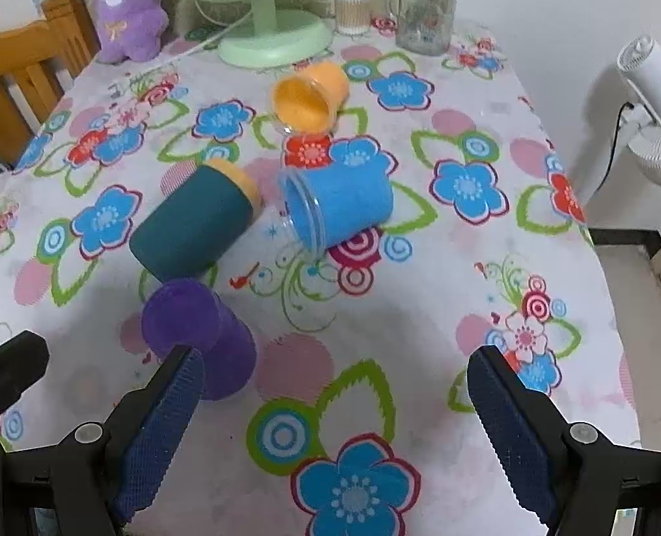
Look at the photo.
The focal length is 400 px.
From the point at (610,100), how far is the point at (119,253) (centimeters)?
96.1

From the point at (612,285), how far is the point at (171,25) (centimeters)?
145.2

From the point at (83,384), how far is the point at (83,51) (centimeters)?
63.3

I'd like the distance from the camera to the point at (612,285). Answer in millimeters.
1122

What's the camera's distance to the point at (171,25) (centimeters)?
59.7

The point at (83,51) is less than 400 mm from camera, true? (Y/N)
N

